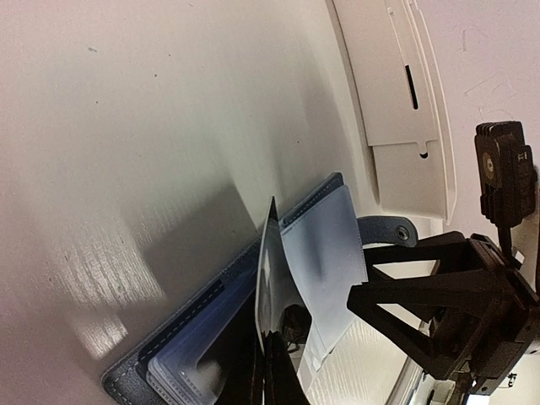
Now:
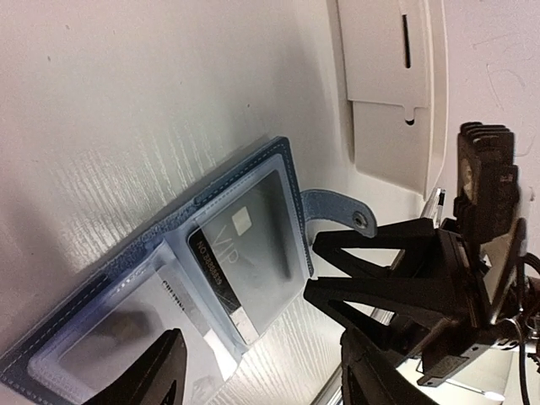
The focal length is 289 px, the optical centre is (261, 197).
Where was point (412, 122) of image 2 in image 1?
[426, 155]
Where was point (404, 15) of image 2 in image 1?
[407, 66]
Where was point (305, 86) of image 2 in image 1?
[336, 132]
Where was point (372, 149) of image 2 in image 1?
[395, 187]
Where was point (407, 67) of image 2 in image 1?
[416, 109]
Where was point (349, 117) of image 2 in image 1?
[371, 162]
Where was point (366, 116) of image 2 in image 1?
[386, 158]
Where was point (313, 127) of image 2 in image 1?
[345, 168]
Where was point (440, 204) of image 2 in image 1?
hidden
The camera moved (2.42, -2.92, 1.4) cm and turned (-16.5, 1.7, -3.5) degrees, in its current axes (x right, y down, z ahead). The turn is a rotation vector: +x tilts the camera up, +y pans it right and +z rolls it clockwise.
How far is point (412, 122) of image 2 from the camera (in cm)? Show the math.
Match in image 1: (426, 155)
Lens distortion: too large to triangulate
Estimated depth ≈ 16.5 cm
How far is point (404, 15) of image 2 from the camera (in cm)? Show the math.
Match in image 1: (407, 66)
Lens distortion: too large to triangulate
Estimated depth ≈ 13.5 cm
